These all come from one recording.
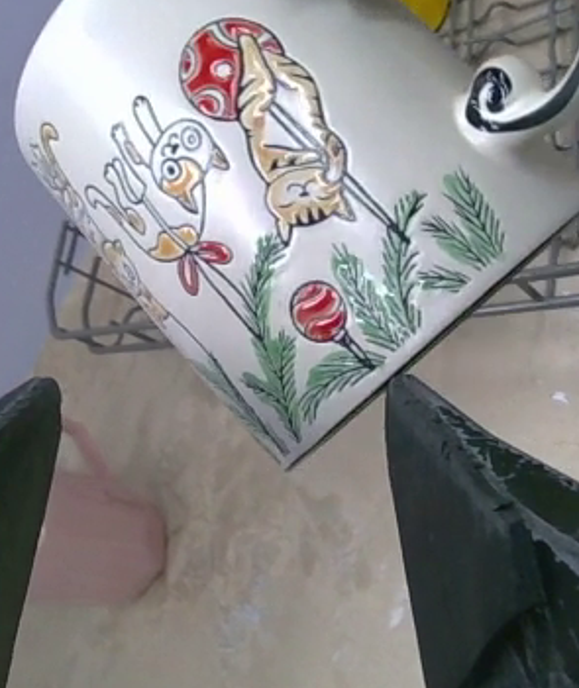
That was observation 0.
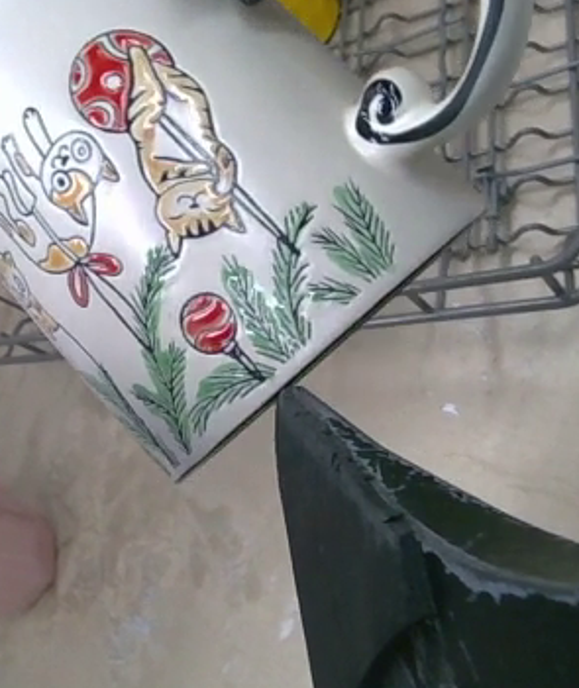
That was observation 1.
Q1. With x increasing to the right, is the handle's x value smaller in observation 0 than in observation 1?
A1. No.

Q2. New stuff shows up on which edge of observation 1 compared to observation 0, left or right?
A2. Right.

